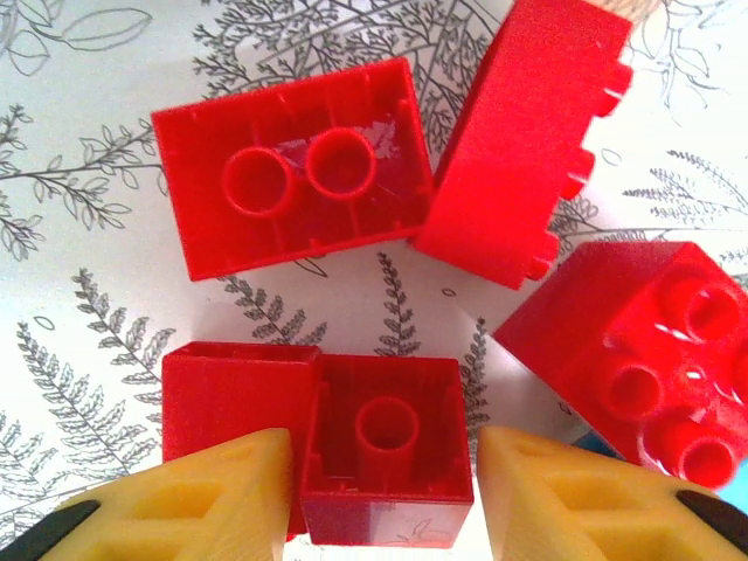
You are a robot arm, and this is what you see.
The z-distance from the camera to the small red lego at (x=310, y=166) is three inches.
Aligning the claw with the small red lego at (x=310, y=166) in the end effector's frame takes one inch left and two inches up.
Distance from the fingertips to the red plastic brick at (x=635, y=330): two inches.
